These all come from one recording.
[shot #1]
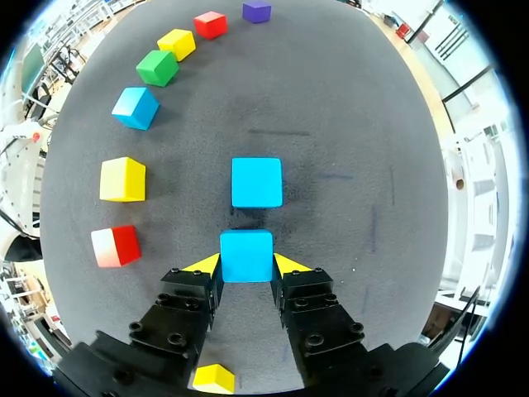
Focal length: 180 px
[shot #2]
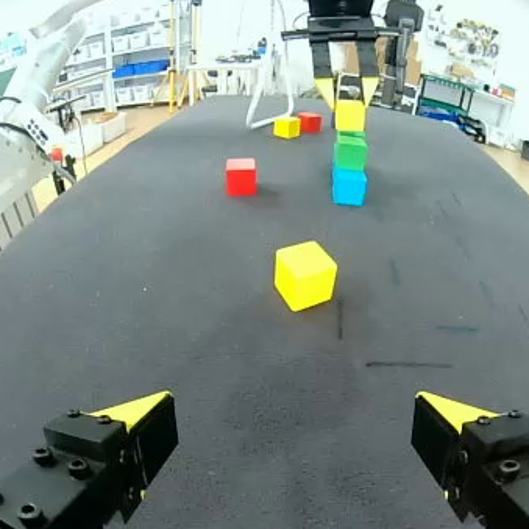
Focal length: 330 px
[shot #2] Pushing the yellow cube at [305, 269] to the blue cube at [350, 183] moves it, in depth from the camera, farther
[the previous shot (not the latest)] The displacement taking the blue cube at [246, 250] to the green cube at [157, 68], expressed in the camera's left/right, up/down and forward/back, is 88 millimeters to the left, 150 millimeters up and 26 millimeters forward.
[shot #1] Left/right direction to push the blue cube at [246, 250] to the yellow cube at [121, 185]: left.
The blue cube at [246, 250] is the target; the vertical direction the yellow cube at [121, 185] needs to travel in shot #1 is down.
